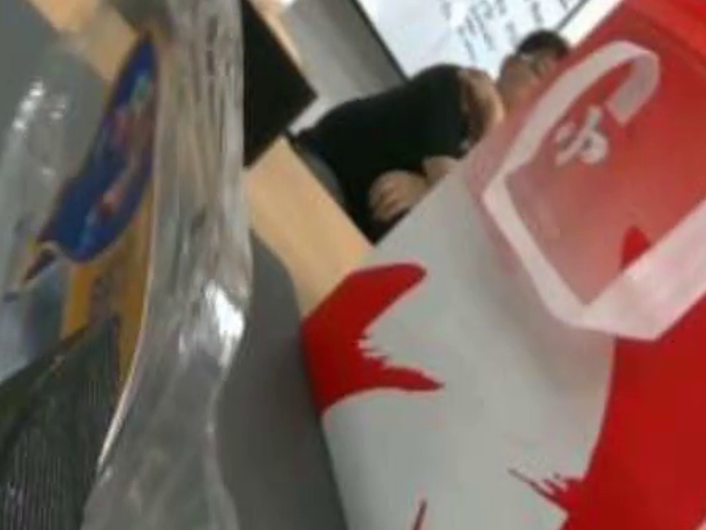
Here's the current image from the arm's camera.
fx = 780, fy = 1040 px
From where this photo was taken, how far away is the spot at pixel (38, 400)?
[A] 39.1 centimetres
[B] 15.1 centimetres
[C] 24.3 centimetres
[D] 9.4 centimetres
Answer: D
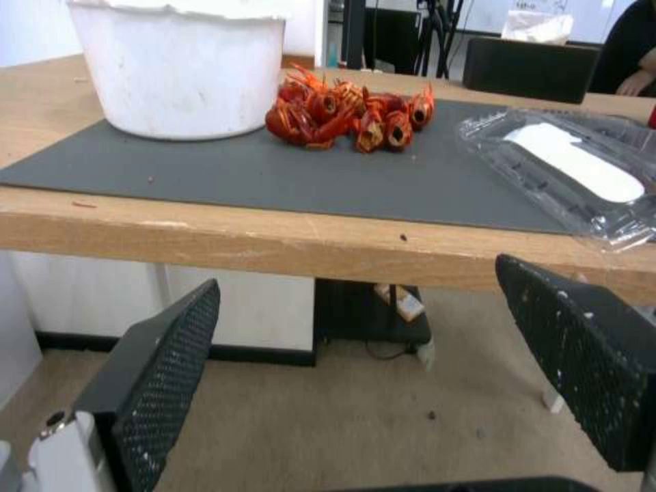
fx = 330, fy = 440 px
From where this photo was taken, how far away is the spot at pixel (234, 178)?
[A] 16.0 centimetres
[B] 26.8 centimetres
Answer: B
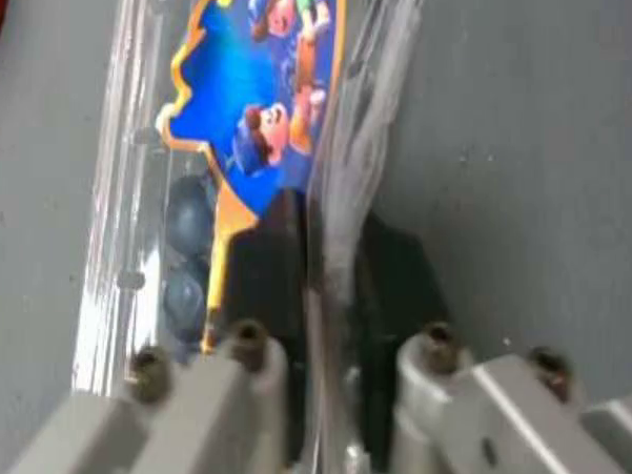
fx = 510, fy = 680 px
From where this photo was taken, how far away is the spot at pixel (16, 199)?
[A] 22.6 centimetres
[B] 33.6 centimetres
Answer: A
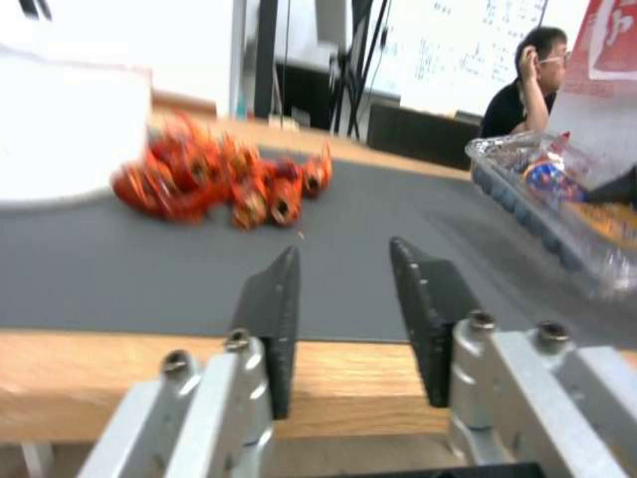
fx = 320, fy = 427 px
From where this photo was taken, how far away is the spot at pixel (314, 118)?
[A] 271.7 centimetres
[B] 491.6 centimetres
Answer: A
